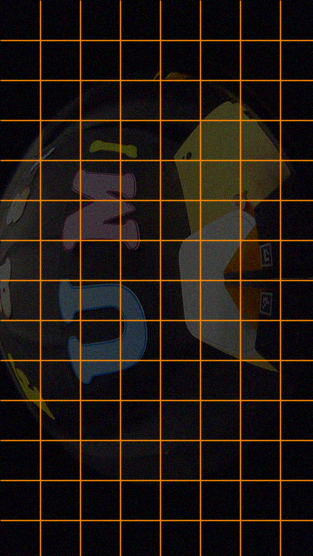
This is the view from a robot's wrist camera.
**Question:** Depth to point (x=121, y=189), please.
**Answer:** 44.0 cm

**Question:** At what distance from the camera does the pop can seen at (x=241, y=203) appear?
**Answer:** 30.4 cm

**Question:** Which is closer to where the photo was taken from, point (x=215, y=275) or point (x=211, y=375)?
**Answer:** Point (x=215, y=275)

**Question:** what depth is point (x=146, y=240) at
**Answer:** 49.8 cm

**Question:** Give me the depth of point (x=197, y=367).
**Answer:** 55.1 cm

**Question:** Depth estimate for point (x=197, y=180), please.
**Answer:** 55.6 cm

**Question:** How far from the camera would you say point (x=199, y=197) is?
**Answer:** 57.0 cm

